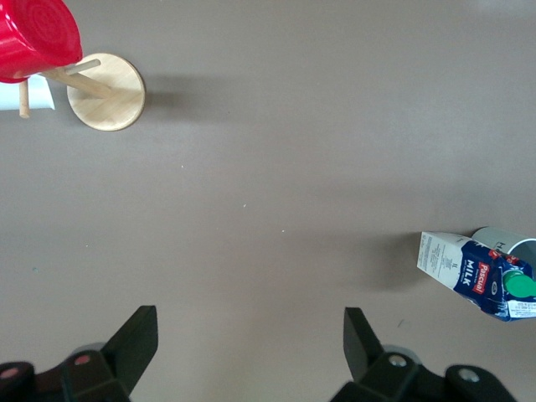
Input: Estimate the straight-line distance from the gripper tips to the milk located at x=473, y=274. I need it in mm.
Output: It measures 443 mm.
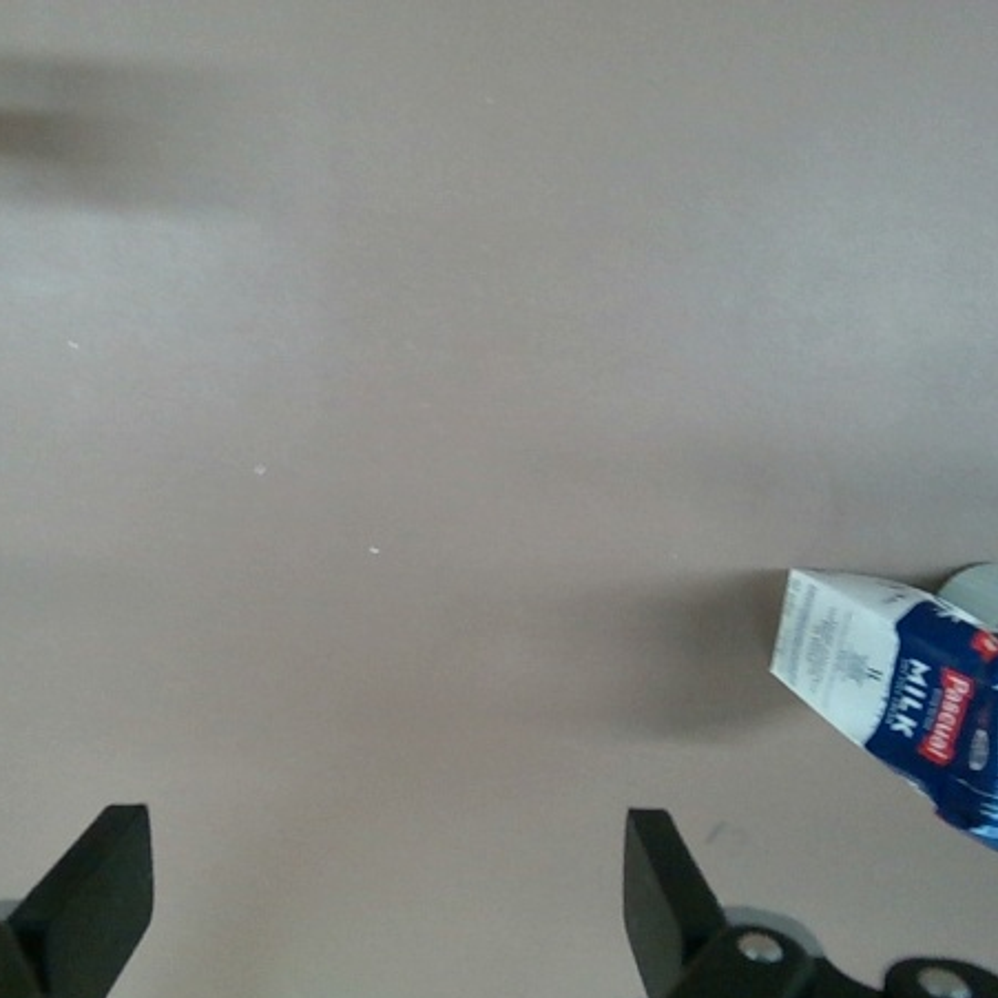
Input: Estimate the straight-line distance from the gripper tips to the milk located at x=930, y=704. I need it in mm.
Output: It measures 346 mm.
